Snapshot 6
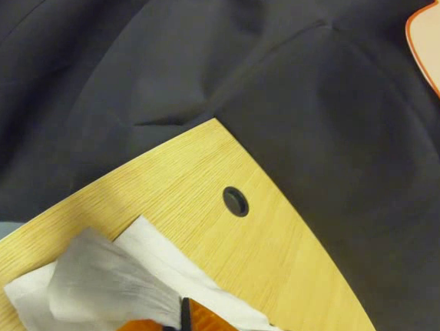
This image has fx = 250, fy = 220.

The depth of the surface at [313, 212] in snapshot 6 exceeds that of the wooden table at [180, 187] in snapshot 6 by 17.4 centimeters.
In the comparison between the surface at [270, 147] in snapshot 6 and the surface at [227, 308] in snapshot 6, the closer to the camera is the surface at [227, 308] in snapshot 6.
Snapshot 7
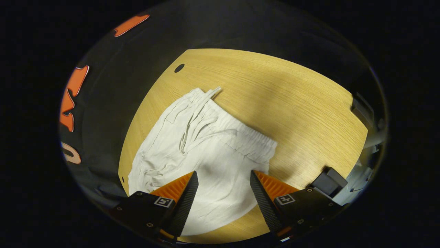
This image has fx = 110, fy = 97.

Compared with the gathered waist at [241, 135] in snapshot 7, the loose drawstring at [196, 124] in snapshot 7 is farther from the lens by 5.0 centimeters.
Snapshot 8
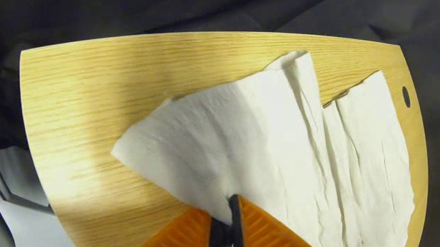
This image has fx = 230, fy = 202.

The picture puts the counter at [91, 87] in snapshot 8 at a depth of 12.3 centimeters.
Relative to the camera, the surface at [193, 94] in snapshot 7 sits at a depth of 24.0 centimeters.
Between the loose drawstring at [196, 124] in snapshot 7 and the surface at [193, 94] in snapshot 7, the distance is 8.7 centimeters.
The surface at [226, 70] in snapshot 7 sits 23.5 centimeters from the camera.
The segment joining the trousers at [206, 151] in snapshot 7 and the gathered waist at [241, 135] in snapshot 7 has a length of 6.4 centimeters.
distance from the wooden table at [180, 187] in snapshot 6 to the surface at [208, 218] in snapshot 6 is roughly 6.5 centimeters
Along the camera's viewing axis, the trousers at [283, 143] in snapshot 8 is 18.2 centimeters out.
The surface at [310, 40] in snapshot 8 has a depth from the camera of 23.8 centimeters.
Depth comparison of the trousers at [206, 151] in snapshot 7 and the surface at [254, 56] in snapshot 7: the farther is the surface at [254, 56] in snapshot 7.
